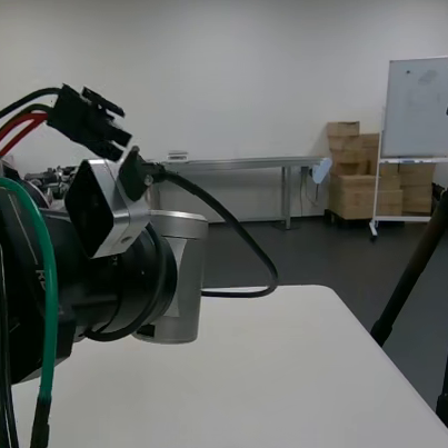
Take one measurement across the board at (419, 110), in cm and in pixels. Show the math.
True size ~ 89.6 cm
Edge pixels: (419, 59), (419, 158)
Apparent size = 158 - 59 = 99 px
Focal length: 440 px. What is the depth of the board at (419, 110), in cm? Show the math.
Depth = focal length * true size / apparent size = 440 * 89.6 / 99 = 398.2 cm
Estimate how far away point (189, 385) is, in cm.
76.7
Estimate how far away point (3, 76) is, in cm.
479.0
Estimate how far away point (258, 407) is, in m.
0.698
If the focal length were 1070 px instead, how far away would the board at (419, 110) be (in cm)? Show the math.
Depth = focal length * true size / apparent size = 1070 * 89.6 / 99 = 968.4 cm
